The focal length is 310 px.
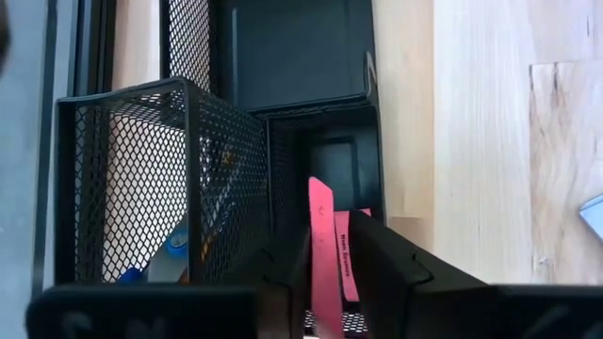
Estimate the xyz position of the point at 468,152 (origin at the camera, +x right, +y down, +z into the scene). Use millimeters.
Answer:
(84, -10, 155)

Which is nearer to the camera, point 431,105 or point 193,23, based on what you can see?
point 431,105

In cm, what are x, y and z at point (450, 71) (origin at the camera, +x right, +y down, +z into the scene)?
(7.8, -5.3, 15.9)

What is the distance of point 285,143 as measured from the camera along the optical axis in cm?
17.2

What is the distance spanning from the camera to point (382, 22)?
17.2 centimetres

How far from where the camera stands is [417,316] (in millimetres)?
53

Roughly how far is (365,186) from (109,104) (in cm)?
12.4

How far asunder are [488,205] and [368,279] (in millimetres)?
104

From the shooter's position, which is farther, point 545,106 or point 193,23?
point 193,23

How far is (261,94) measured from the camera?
0.19m

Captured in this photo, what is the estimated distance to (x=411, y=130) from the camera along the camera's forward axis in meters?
0.16

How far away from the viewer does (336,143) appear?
174 millimetres

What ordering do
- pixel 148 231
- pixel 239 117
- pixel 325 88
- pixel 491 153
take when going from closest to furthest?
pixel 239 117
pixel 491 153
pixel 325 88
pixel 148 231

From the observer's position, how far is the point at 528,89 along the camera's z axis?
0.486 ft

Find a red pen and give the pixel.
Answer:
(324, 254)

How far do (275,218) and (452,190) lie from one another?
92 mm

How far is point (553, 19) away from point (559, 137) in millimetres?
58

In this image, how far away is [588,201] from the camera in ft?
0.46
